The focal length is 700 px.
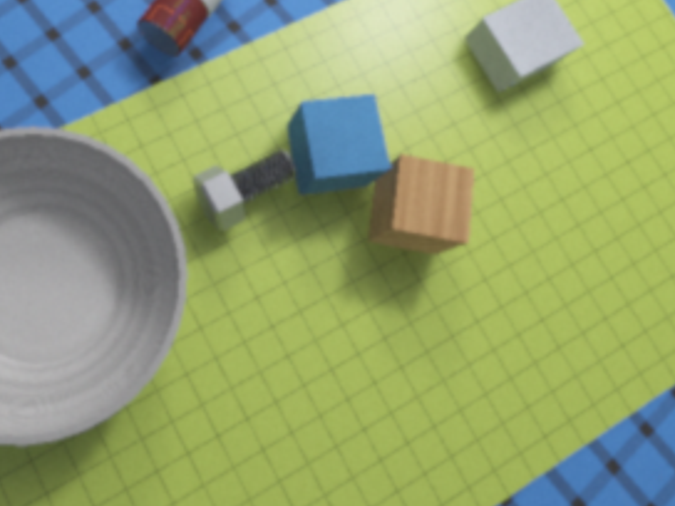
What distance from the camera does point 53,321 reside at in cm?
29.4

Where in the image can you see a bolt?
(239, 187)

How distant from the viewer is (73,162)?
0.938 ft

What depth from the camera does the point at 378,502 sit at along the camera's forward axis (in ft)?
1.07

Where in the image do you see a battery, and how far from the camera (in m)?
(187,1), 0.311 m

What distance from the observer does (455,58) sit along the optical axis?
37.2cm

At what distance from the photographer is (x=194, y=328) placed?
0.32 metres

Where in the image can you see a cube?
(423, 204)

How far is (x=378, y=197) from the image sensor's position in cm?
33.9

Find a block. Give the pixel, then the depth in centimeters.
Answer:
(338, 145), 31.1 centimeters

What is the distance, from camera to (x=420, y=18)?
37.0cm

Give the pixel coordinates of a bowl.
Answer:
(23,286)
